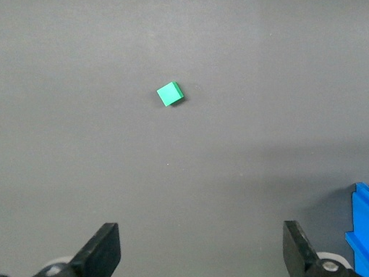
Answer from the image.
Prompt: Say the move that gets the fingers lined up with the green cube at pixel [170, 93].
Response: 8.8 cm left, 10.7 cm up

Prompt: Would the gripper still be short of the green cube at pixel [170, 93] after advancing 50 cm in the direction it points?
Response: No

